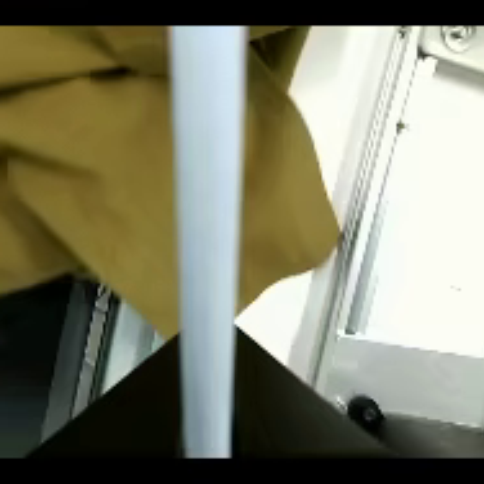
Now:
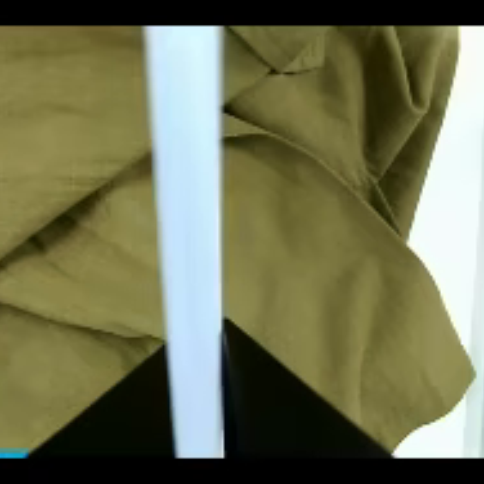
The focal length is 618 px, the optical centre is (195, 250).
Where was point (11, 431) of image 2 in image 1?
out of view
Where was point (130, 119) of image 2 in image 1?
out of view
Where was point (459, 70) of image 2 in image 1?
out of view
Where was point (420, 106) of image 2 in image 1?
out of view
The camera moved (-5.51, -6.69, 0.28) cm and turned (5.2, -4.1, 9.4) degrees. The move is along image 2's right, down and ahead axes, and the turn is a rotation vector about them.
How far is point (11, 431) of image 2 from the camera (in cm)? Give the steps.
Same point in image 1: out of view, so can't triangulate
Estimated depth: about 26.1 cm
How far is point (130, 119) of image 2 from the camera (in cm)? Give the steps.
Same point in image 1: out of view, so can't triangulate
Estimated depth: about 25.6 cm
